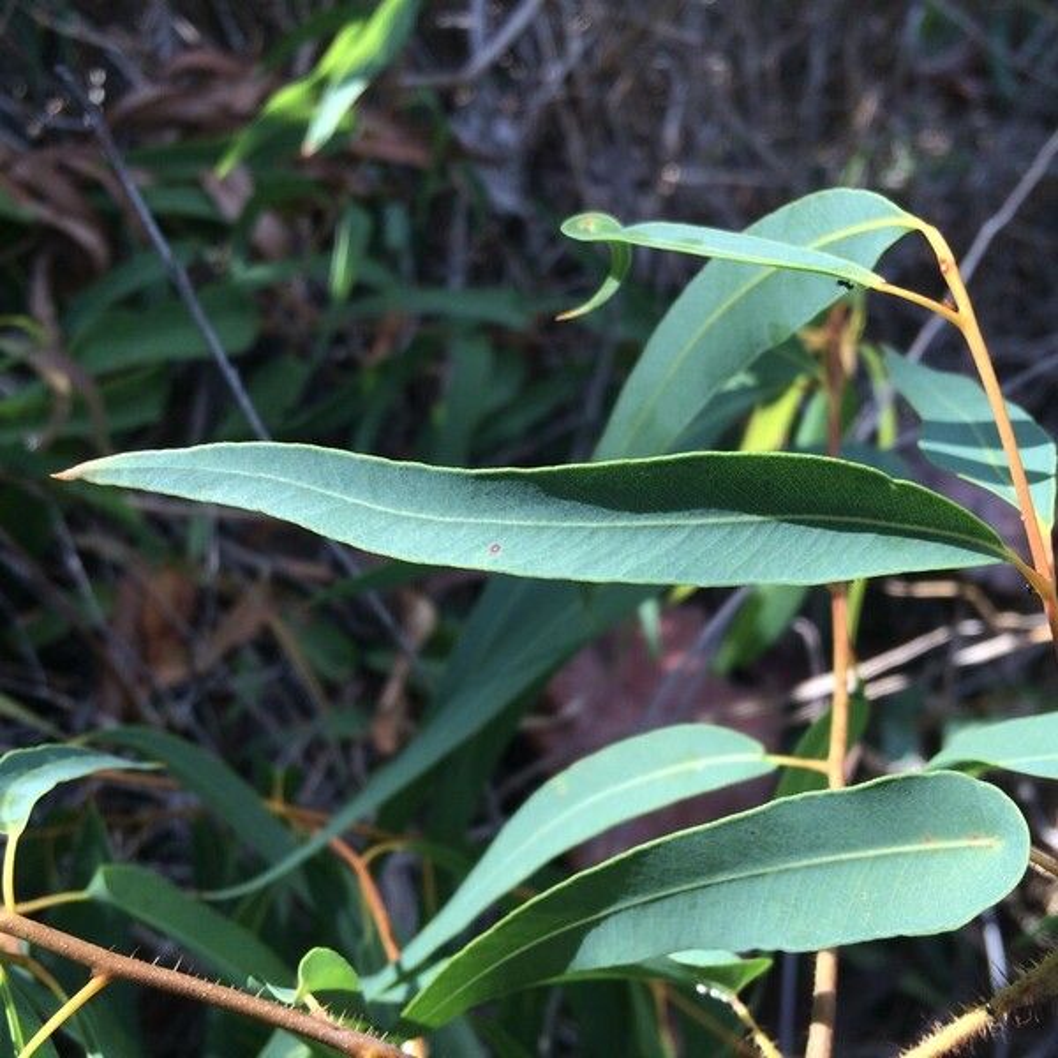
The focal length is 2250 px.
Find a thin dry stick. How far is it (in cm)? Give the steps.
Pixel: (203, 325)
Edge pixels: (60, 66), (415, 663)
Span in pixels = sqrt((415 - 60)^2 + (663 - 66)^2) = 695 px
Physical span ≈ 13.2 cm
Distance from the camera = focal length * physical span / span in pixels = 2250 * 13.2 / 695 = 42.7 cm
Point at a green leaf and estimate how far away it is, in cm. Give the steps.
Pixel: (591, 514)
Edge pixels: (69, 478), (1000, 542)
Span in pixels = sqrt((1000 - 69)^2 + (542 - 478)^2) = 933 px
Physical span ≈ 11.8 cm
Distance from the camera = focal length * physical span / span in pixels = 2250 * 11.8 / 933 = 28.5 cm
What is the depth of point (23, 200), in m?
0.504
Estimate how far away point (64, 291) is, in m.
0.525
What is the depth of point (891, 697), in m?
0.552
